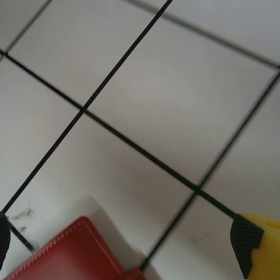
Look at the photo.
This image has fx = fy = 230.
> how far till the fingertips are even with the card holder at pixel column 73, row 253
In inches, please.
1.3 in or so.
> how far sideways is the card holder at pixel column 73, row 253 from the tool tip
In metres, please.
Probably 0.028 m left.
